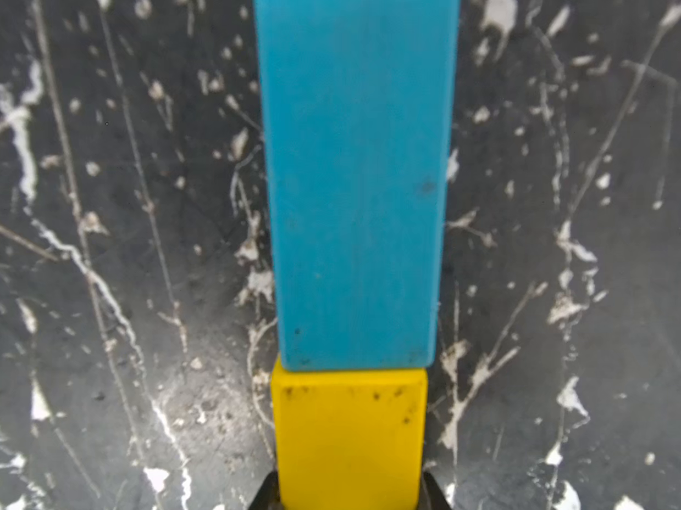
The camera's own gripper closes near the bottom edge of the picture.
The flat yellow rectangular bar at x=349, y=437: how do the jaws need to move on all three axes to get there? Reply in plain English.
0.1 inches left, 1.1 inches up and 0.4 inches back from the fingertips.
